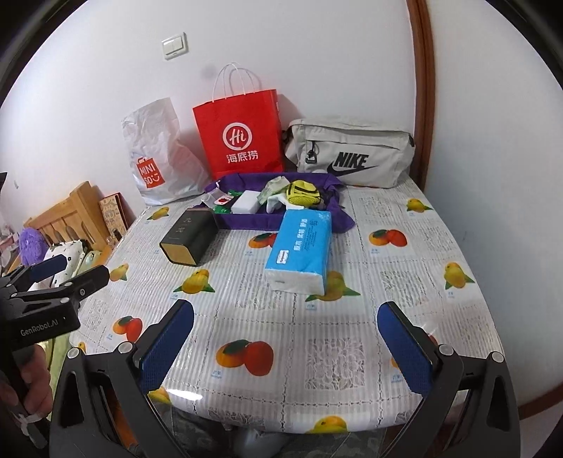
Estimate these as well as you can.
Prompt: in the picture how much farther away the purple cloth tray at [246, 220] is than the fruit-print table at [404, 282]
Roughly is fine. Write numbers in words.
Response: fourteen centimetres

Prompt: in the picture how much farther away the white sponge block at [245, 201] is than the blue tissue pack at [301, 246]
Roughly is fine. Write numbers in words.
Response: seventeen centimetres

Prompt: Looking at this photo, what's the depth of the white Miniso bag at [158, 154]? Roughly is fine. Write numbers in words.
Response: fifty centimetres

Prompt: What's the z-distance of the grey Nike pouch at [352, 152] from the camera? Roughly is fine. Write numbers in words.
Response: fifty-two centimetres

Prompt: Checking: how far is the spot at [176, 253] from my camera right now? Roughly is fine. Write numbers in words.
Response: forty centimetres

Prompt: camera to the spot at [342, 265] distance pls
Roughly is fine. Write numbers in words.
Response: thirty-eight centimetres

